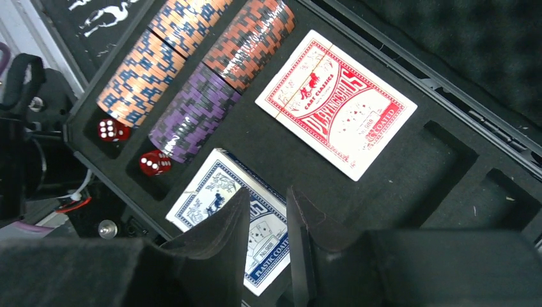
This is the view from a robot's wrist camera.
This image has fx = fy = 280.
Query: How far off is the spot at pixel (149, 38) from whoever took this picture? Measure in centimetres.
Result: approx. 19.8 cm
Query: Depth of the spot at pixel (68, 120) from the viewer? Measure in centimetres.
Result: approx. 22.6 cm
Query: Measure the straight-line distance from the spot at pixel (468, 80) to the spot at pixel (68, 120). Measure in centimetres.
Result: approx. 30.6 cm
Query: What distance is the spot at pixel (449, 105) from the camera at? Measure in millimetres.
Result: approx. 185 mm
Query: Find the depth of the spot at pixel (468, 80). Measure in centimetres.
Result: approx. 18.8 cm
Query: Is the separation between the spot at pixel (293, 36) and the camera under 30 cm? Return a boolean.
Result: true
